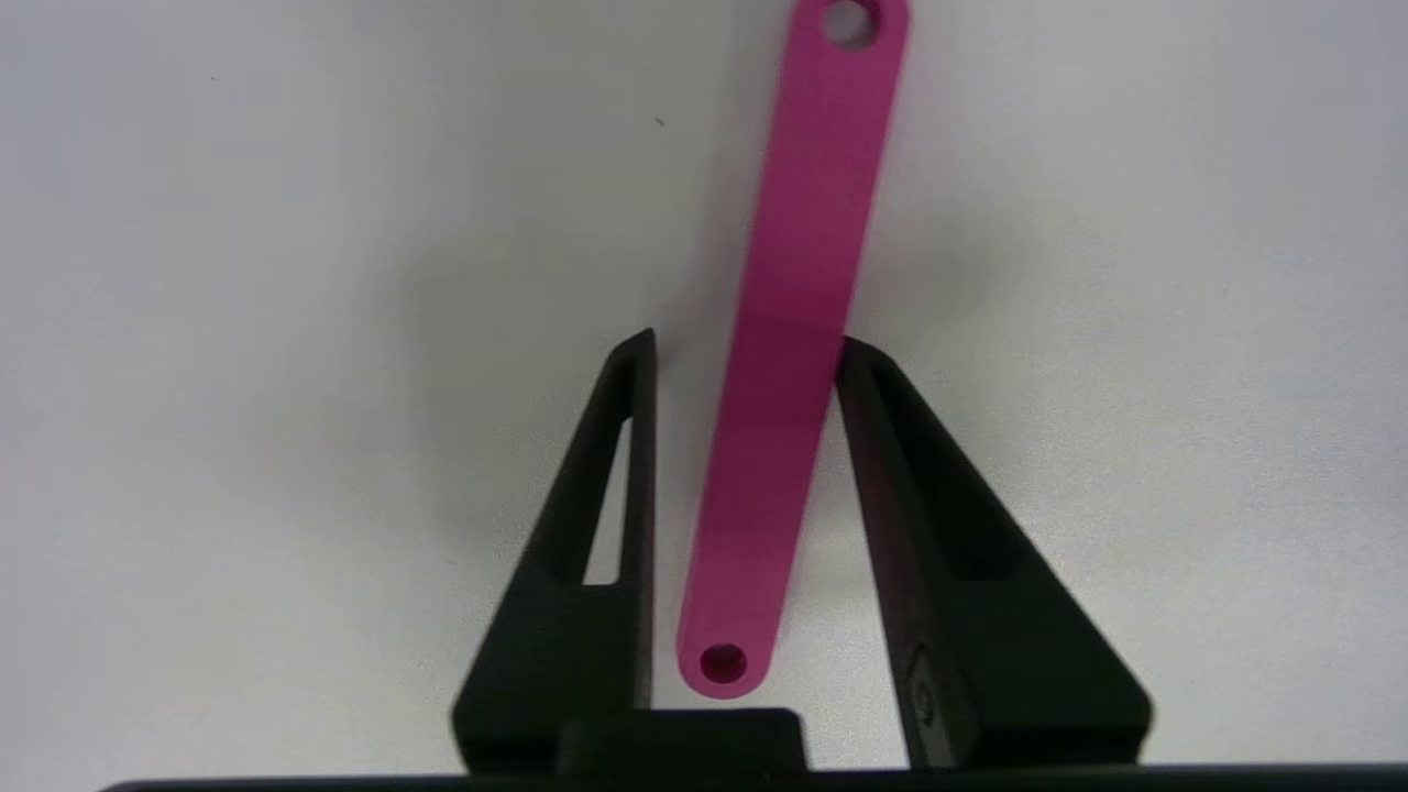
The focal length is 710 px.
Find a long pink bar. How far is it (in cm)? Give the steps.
Pixel: (838, 80)
Edges: (733, 334), (838, 354)
Size in the image = √((838 - 733)² + (354 - 334)²) = 107 px
Actual size ≈ 1.7 cm
Distance from the camera = focal length × actual size / size in the image = 710 × 1.7 / 107 = 11.3 cm
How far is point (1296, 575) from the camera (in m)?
0.14
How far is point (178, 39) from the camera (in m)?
0.11
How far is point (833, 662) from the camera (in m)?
0.14
